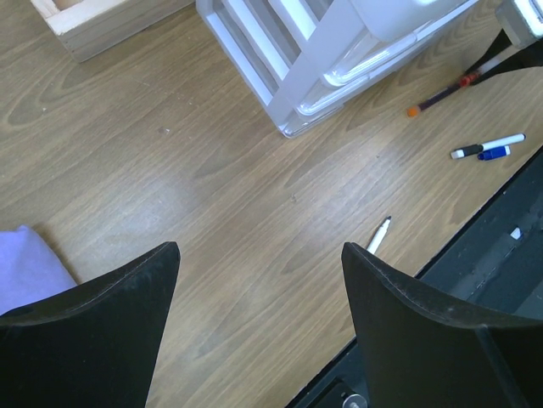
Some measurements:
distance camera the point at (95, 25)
Roughly 11.2 in.
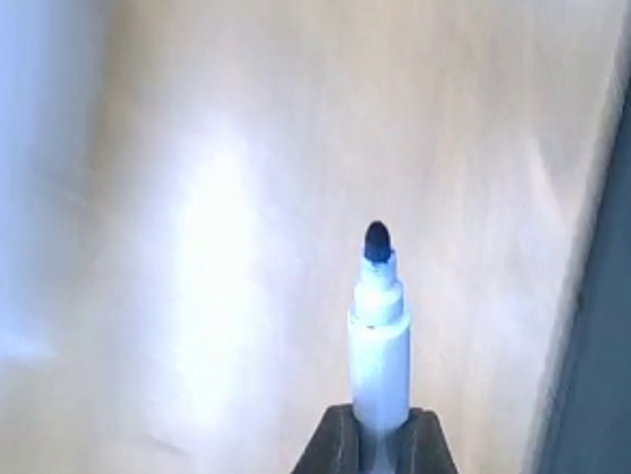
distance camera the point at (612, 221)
Roughly 13.5 in.
